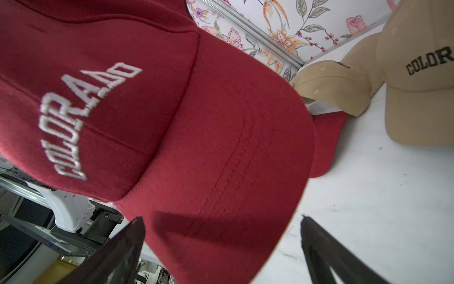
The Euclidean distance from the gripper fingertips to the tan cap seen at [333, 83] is 13.6 in.
